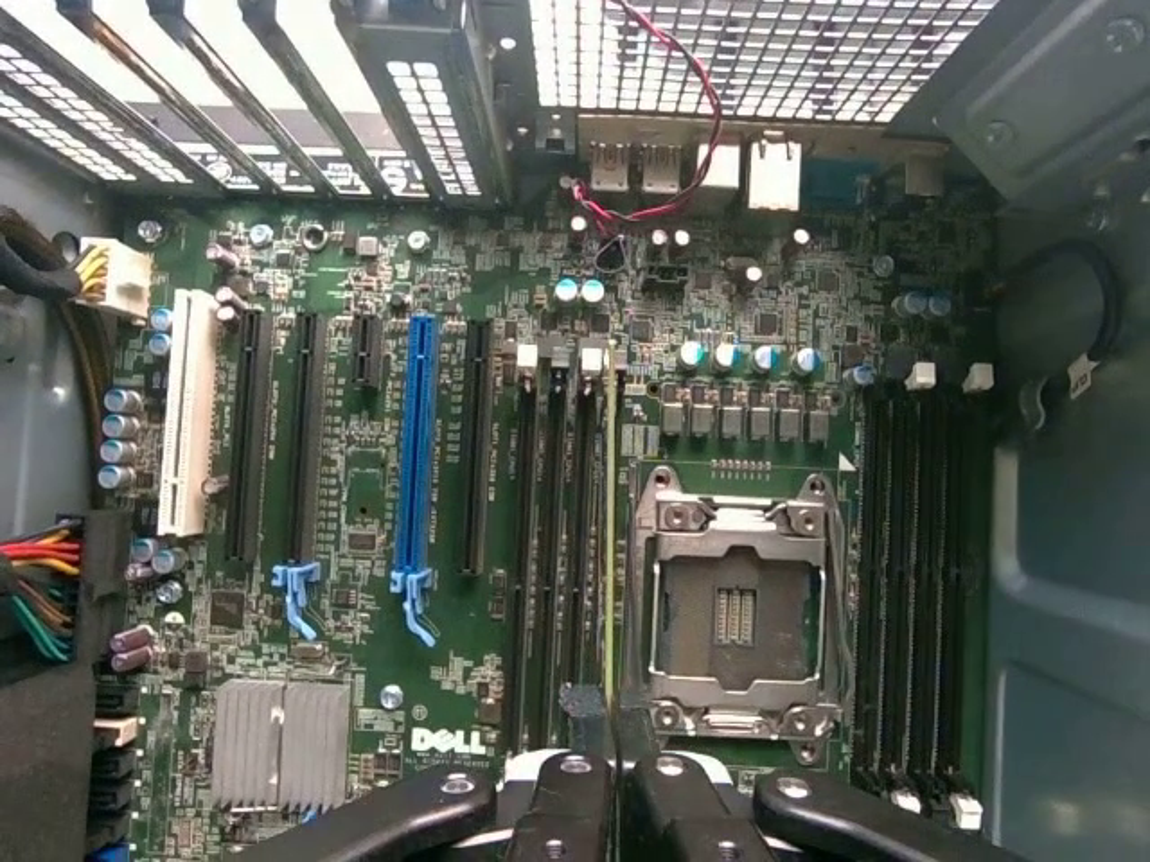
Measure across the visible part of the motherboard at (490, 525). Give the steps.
Actual size ≈ 30.6 cm
Edge pixels: (136, 531), (979, 518)
Size in pixels = sqrt((979 - 136)^2 + (531 - 518)^2) = 843 px
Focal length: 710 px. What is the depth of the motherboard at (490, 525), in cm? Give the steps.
Depth = focal length * actual size / size in pixels = 710 * 30.6 / 843 = 25.8 cm
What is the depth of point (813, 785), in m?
0.091
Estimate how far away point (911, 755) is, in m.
0.248
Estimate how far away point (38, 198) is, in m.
0.231
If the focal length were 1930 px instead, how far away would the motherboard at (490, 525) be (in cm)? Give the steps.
Depth = focal length * actual size / size in pixels = 1930 * 30.6 / 843 = 70.1 cm
